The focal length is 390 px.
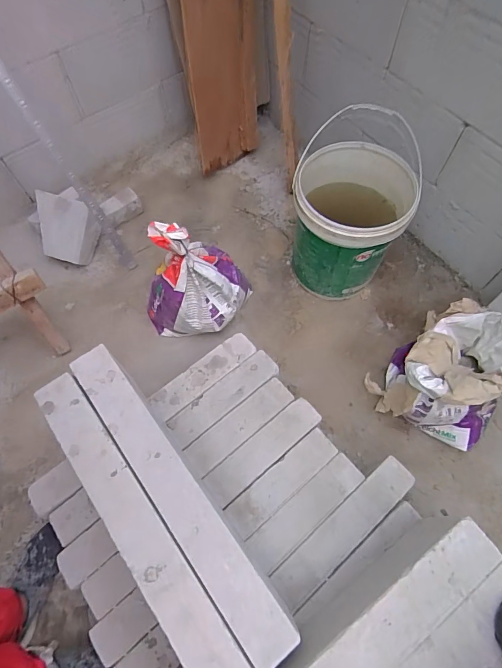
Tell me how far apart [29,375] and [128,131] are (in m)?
0.90

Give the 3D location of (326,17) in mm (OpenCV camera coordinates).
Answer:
(200, -844, 1029)

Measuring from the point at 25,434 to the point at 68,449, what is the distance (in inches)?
19.53

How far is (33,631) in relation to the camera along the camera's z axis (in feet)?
2.77

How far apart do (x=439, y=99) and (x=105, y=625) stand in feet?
4.46

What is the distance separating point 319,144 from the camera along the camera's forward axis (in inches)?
39.14

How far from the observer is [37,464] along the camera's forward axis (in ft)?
3.35

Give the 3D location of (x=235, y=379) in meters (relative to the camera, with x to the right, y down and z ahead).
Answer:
(-0.038, 0.108, 0.924)

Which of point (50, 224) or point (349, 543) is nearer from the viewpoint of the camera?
point (349, 543)

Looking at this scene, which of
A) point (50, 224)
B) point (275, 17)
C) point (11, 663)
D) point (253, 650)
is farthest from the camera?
point (50, 224)

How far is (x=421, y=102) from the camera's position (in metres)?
0.98

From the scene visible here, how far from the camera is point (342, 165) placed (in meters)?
1.06

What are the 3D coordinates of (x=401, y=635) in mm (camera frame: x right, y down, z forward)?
(215, 431, 552)

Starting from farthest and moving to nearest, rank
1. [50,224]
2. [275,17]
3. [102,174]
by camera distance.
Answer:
[102,174], [50,224], [275,17]

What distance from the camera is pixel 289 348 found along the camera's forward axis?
1.16 metres

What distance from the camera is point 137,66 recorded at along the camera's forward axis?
124.4cm

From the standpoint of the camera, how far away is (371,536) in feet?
2.57

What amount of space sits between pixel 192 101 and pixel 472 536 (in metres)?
1.48

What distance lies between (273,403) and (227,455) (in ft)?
0.51

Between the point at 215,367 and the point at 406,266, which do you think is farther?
the point at 406,266

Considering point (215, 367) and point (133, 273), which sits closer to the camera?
point (215, 367)

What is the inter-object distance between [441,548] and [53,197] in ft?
4.49

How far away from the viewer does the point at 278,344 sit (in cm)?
117.0
